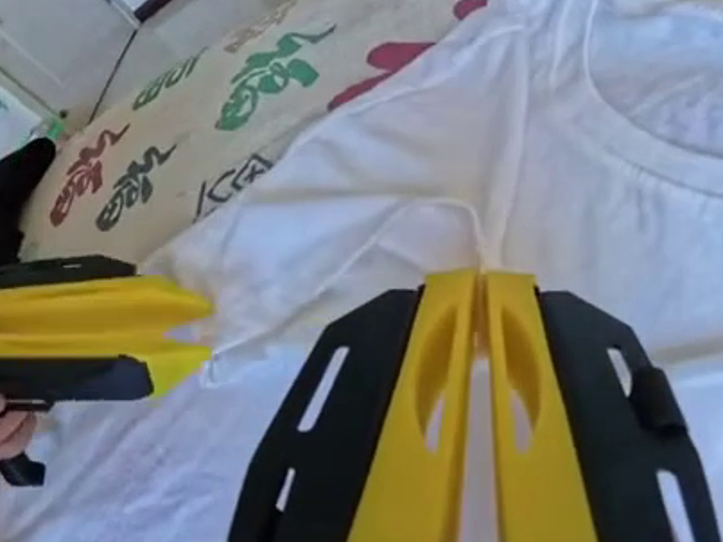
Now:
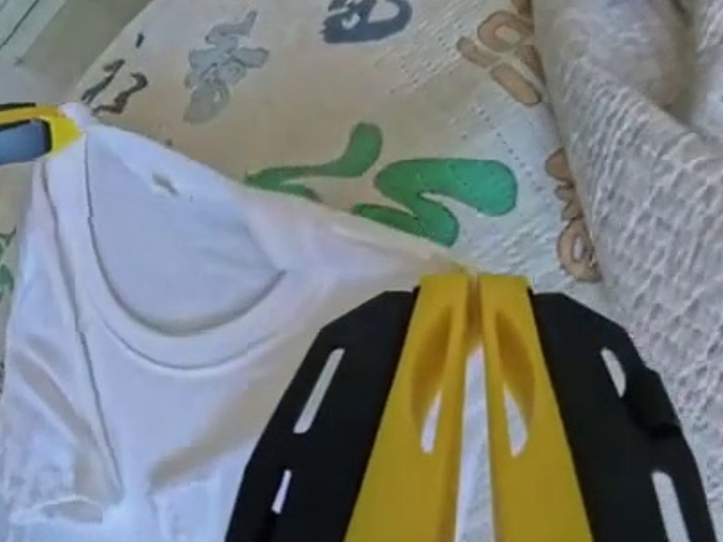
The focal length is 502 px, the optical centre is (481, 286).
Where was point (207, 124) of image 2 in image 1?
out of view
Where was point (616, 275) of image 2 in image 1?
out of view
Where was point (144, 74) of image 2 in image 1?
out of view
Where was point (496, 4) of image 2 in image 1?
out of view
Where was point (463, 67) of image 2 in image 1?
out of view
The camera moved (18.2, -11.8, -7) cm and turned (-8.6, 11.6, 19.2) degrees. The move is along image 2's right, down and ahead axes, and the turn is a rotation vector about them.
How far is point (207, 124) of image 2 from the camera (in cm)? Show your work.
Match in image 1: out of view, so can't triangulate
Depth: about 27.0 cm
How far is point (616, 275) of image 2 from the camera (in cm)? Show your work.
Match in image 1: out of view, so can't triangulate
Depth: about 17.5 cm
